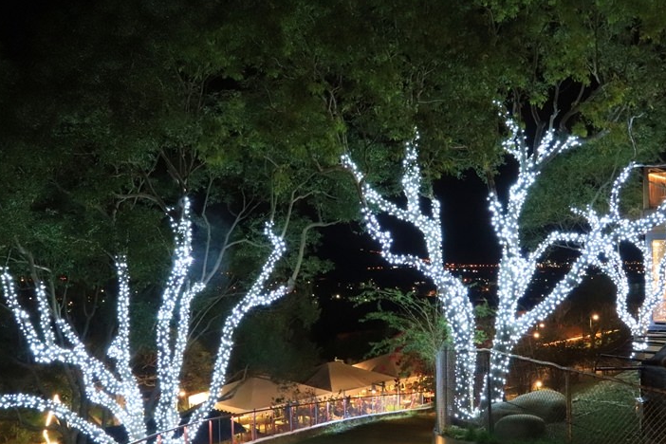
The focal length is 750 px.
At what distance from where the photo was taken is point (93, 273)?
1641 centimetres

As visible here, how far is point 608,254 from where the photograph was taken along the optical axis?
1819 cm

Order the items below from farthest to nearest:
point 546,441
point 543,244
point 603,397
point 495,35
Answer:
point 543,244 → point 495,35 → point 603,397 → point 546,441

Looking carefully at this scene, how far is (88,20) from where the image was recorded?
12.6 metres

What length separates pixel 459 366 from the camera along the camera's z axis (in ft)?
44.5

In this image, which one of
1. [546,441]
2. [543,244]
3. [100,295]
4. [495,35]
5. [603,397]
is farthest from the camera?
[100,295]

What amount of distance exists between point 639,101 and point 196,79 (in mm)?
8164

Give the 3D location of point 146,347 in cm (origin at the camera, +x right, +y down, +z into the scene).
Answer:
(-488, 329, 1936)

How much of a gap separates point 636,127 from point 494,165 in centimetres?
299

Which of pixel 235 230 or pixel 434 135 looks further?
pixel 235 230

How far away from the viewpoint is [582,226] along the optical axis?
21.3 m

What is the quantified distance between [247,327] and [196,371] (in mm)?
2932

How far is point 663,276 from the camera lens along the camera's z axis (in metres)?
18.2

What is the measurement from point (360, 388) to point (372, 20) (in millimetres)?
17947

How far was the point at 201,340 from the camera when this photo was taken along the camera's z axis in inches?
1039

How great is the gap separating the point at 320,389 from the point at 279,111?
15.9 meters

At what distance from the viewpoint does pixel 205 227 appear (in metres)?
17.4

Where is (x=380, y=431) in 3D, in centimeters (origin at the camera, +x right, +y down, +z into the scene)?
(119, 519, 1836)

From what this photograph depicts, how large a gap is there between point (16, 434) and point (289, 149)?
63.7 ft

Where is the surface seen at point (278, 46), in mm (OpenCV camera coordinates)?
(-895, -2876, 12302)

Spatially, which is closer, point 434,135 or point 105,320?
point 434,135

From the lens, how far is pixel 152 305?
1841 centimetres
